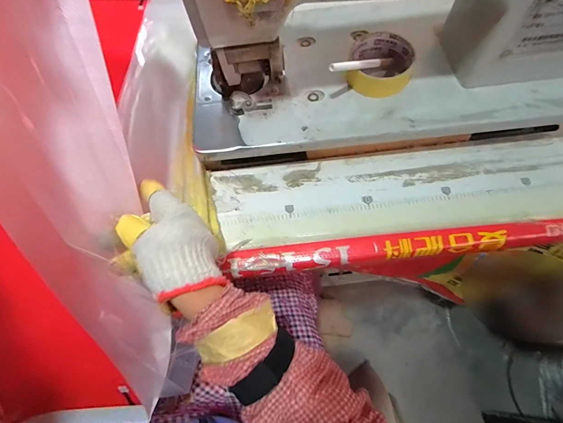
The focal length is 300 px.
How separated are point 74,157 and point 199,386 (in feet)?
1.093

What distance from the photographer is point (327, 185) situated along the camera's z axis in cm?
40.4

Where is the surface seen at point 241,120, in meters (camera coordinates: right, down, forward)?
(-0.051, -0.115, 0.391)

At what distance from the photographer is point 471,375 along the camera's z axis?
1.021 meters

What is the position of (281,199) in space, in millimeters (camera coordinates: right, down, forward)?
(0, -15, 401)

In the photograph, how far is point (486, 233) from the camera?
0.359 m

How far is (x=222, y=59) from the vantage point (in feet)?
1.136

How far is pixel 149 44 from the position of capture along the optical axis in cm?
48.2

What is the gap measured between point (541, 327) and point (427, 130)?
78.2cm

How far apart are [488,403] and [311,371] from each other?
1037 millimetres

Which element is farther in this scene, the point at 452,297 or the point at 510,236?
the point at 452,297

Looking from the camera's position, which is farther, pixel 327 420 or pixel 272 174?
pixel 272 174

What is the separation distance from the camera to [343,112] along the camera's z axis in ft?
1.256

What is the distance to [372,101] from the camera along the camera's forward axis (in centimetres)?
38.4

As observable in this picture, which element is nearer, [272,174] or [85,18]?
[85,18]

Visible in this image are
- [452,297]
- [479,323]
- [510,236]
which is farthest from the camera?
[479,323]

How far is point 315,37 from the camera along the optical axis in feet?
1.455

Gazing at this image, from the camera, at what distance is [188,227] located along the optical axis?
0.268 metres

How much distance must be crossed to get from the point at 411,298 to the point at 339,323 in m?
0.268

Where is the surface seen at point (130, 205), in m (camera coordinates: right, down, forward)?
(-0.150, -0.006, 0.305)

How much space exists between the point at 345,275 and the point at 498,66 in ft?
2.655

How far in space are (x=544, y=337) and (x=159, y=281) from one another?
0.977 meters

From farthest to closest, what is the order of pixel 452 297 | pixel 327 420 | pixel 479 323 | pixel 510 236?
pixel 479 323 > pixel 452 297 > pixel 510 236 > pixel 327 420
